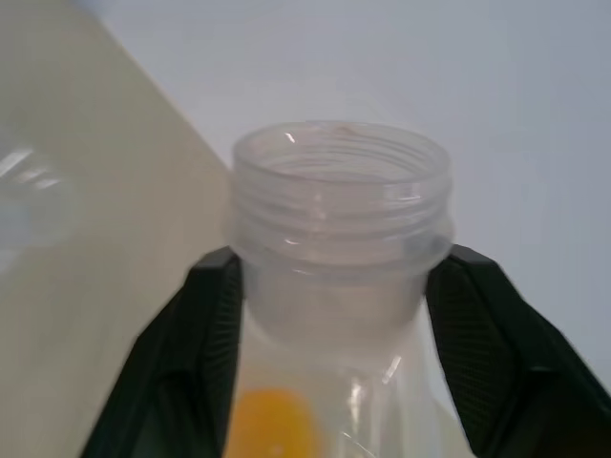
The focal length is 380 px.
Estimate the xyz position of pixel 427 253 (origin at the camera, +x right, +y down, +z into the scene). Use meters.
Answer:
(0.028, 0.005, 0.084)

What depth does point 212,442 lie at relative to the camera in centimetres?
6.9

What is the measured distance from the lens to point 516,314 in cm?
6.5

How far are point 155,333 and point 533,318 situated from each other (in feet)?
0.217

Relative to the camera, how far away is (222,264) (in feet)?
0.246

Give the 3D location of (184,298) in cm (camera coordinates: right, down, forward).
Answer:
(-2.2, 1.3, 7.0)

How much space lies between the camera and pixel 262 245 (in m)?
0.082

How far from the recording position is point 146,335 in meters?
0.068

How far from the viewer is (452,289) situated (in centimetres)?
7.7

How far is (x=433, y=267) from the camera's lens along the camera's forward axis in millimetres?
83

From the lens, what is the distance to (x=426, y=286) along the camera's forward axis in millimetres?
86

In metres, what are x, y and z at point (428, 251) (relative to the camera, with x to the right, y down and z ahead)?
(0.028, 0.005, 0.084)

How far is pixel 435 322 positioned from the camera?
84 mm
